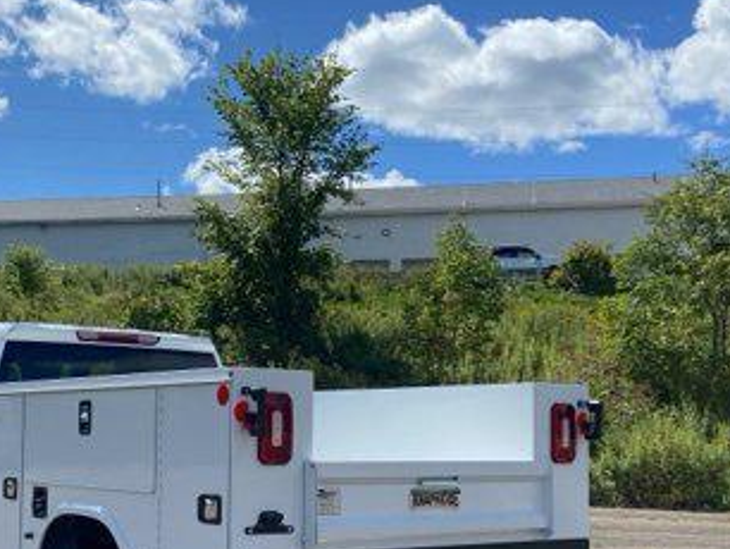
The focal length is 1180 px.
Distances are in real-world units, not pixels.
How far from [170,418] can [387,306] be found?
26.6 m

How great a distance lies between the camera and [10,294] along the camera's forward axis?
33053 millimetres

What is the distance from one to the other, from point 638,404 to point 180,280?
11.3 meters

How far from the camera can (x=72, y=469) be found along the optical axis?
17.9 ft

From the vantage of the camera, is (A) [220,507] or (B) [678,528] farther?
(B) [678,528]

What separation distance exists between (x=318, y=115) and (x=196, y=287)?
4808 millimetres

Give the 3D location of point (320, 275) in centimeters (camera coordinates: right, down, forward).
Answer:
(-105, 4, 2807)

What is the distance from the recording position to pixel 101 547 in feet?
18.0

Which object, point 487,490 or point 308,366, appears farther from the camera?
point 308,366

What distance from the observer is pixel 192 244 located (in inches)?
2165

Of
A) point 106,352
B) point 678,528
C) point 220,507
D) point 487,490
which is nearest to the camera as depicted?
point 220,507

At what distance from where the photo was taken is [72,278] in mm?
38019

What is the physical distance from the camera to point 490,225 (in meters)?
57.0

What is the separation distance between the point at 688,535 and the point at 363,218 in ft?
144

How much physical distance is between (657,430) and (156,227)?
3923cm

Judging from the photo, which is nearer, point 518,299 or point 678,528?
point 678,528

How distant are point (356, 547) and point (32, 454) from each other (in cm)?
187

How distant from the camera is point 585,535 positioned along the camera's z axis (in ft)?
19.2

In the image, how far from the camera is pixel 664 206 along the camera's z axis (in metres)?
26.4

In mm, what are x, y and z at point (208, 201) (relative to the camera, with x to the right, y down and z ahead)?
(-3745, -1743, 28375)

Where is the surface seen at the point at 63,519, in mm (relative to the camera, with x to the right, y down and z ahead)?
(-1464, 1186, 5566)

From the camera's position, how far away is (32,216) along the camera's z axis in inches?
2338

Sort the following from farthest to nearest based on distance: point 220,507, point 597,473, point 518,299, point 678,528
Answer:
1. point 518,299
2. point 597,473
3. point 678,528
4. point 220,507
